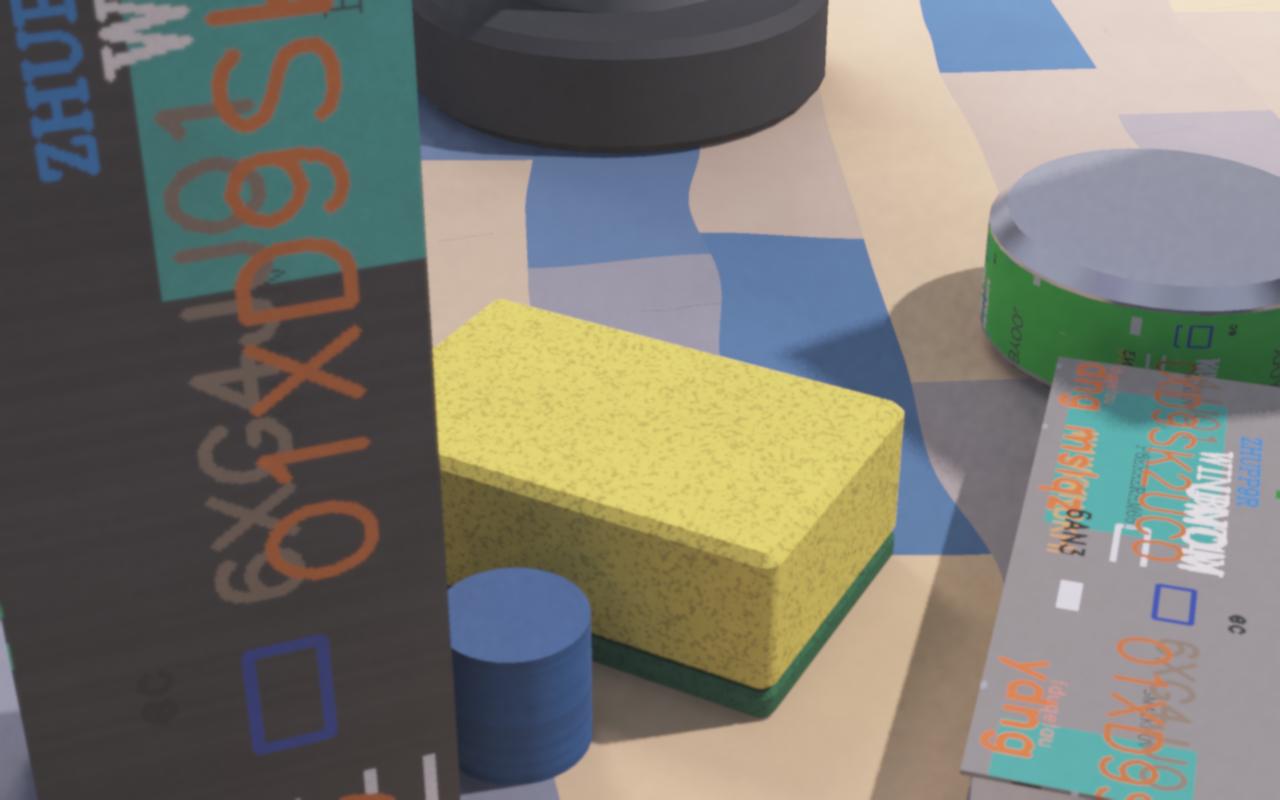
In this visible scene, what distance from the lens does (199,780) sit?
305 millimetres

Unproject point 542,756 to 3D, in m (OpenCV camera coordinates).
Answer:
(-0.017, 0.064, 0.360)

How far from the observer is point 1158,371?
0.443 m

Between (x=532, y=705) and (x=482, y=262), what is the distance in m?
0.209

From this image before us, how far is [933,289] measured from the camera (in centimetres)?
52.6

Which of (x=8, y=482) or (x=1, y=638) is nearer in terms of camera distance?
(x=8, y=482)

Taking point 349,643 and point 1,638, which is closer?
point 349,643

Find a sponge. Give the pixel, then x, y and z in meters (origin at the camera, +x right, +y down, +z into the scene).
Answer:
[666,495], at (0.005, 0.018, 0.376)

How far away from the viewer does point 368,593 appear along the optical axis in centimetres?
29.9

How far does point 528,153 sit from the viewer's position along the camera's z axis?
0.602 m

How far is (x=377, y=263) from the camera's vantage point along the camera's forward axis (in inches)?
10.76

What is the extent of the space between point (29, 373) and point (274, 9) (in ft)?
0.190

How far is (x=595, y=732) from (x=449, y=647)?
0.072 metres

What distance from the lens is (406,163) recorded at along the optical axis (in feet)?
0.878

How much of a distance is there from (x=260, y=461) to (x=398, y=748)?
2.34 inches

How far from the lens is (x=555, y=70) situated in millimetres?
587

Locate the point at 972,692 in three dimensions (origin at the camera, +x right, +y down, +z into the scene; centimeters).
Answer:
(6.3, 5.6, 38.5)

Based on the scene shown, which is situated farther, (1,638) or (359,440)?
(1,638)
